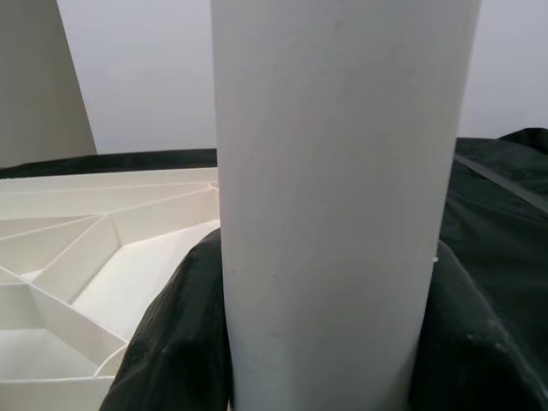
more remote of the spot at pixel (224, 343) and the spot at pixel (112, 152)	the spot at pixel (112, 152)
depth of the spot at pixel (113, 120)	21.9 inches
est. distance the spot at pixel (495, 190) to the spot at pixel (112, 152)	21.5 inches
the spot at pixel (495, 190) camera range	15.2 inches
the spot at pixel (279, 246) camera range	2.1 inches
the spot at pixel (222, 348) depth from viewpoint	2.4 inches
